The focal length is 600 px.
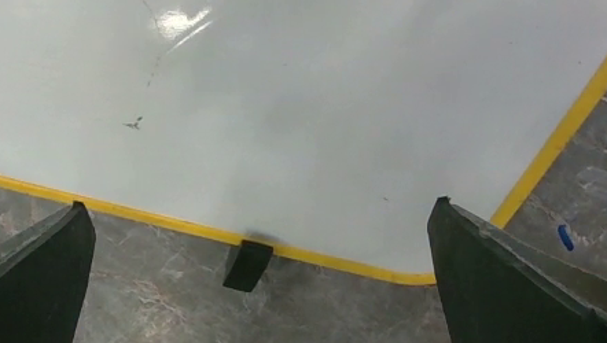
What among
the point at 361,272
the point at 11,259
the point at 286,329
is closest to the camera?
the point at 11,259

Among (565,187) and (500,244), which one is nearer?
(500,244)

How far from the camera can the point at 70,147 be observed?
0.211 meters

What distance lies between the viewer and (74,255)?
130mm

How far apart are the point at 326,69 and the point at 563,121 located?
7.6 centimetres

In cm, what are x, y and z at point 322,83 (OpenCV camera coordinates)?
(0.6, -2.8, 18.5)

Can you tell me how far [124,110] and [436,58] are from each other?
103 mm

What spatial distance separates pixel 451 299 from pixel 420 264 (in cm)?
10.9

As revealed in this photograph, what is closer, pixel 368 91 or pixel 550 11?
pixel 550 11

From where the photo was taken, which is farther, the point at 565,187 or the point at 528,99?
the point at 565,187

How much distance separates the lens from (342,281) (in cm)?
27.2

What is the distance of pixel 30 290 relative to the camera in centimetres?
10.5

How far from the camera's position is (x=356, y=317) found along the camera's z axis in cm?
27.4

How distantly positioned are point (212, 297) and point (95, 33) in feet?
0.442

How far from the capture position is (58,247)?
0.118m

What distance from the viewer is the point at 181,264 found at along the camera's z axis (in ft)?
0.867

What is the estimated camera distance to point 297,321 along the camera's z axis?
27.1 centimetres

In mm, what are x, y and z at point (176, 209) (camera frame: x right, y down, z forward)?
(-50, 15, 229)

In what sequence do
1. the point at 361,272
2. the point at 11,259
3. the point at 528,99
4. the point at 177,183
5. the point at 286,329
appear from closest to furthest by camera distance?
the point at 11,259
the point at 528,99
the point at 177,183
the point at 361,272
the point at 286,329

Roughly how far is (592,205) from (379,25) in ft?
0.555

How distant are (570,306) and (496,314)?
0.024m

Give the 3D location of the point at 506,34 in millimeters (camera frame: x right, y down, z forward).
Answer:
(57, -38, 169)

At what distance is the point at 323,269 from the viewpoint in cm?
27.1
